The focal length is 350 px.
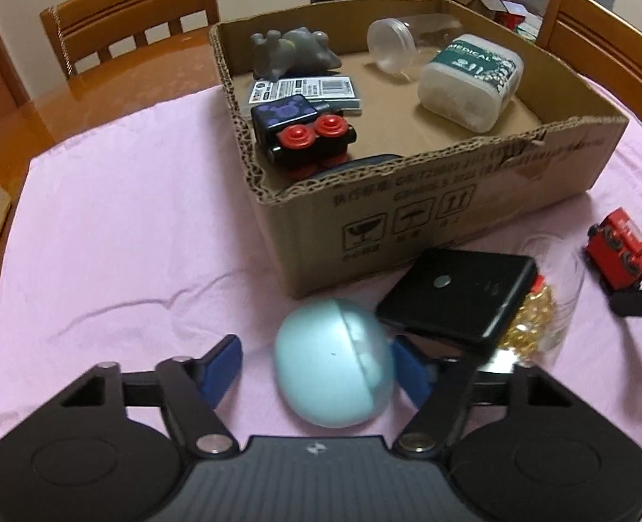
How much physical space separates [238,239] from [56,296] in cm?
13.6

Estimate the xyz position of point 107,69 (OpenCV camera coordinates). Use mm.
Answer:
(-320, -288, 384)

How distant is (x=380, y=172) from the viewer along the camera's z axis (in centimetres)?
11.9

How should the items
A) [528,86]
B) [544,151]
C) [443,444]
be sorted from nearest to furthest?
[443,444] < [544,151] < [528,86]

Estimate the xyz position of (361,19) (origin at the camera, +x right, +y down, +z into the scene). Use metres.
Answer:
(0.042, -0.244, 0.285)

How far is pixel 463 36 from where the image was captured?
227mm

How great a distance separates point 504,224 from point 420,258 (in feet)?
0.237

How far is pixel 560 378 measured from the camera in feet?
0.479

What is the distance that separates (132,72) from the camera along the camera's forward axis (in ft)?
1.175

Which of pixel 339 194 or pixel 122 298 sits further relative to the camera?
pixel 122 298

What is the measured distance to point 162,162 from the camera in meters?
0.242

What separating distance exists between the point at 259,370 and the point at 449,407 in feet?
0.346

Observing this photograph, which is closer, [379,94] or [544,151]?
[544,151]

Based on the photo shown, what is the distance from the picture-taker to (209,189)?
22.3 centimetres

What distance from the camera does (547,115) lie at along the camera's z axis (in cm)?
22.8

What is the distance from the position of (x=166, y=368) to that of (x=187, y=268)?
0.349 ft

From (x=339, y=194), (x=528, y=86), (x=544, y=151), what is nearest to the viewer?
(x=339, y=194)

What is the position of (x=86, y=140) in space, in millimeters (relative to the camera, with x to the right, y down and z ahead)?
(-237, -122, 274)

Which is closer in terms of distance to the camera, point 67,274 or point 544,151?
point 544,151

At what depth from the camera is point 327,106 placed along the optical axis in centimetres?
19.9

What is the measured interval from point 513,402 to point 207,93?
1.117 ft

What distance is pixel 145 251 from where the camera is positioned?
0.197 m

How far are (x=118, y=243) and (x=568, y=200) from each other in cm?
32.7
